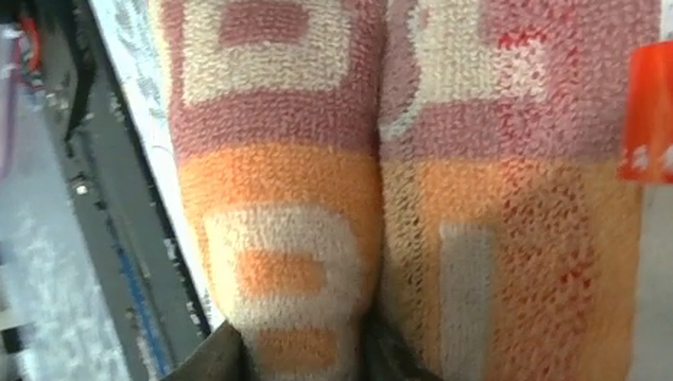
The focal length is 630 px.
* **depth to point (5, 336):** 68.9cm
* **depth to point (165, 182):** 27.1cm
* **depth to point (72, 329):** 45.7cm
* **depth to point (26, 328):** 65.3cm
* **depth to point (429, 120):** 11.7cm
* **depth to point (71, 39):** 32.0cm
